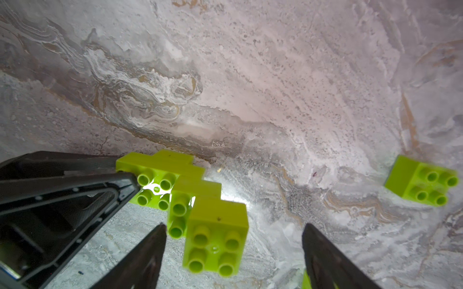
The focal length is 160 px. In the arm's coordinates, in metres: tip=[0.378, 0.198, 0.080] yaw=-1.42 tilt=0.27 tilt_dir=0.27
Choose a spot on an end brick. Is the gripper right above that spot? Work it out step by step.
End brick: at (216, 235)
Where the gripper would land: (232, 233)
Error right in the image ≈ -0.008 m
Error up in the image ≈ 0.008 m
Image right, in the arm's axes = (cos(yaw), sin(yaw)) = (cos(-1.42), sin(-1.42)) = (0.150, -0.989)
Image up, in the arm's axes = (-sin(yaw), cos(yaw)) = (0.989, 0.150)
Move = error right × image right + error up × image up = -0.008 × (0.150, -0.989) + 0.008 × (0.989, 0.150) = (0.007, 0.009) m
New position = tip + move = (0.378, 0.198) + (0.007, 0.009) = (0.385, 0.207) m
Length of the move = √(0.007² + 0.009²) = 0.011 m
Lined up (within 0.02 m)? 0.011 < 0.02, so yes
